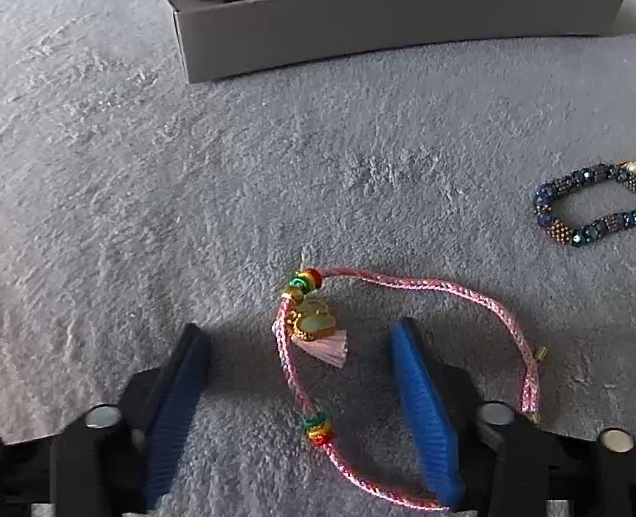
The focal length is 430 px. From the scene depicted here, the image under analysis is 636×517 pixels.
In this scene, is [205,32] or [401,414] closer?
[401,414]

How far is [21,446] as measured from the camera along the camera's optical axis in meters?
0.063

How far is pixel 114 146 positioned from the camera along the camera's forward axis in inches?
5.82

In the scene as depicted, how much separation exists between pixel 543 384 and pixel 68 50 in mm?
252

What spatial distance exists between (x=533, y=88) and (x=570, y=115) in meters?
0.023

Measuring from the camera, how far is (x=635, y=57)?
22.3cm

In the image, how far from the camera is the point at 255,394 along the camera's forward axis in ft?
0.365

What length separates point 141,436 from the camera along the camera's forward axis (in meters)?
0.069

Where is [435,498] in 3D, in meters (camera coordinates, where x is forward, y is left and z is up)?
(0.100, -0.032, -0.065)

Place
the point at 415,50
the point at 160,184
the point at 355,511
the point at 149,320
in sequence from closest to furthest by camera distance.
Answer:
the point at 355,511, the point at 149,320, the point at 160,184, the point at 415,50

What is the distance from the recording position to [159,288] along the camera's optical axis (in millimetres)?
123

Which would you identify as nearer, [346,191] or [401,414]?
[401,414]

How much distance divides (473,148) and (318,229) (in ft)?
0.241

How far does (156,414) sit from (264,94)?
132mm

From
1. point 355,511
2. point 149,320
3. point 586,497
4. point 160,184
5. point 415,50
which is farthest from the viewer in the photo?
point 415,50

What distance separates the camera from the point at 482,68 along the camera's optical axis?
18.6 cm

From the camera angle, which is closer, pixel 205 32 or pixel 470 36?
pixel 205 32

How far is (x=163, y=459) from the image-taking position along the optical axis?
0.240 feet

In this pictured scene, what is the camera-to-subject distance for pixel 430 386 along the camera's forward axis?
0.284 ft

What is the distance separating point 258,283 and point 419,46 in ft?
0.469

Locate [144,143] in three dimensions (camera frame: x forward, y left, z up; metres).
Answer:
(0.150, 0.065, 0.043)

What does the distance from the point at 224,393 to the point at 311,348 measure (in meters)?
0.027

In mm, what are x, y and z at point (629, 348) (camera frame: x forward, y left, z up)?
(122, -110, -34)
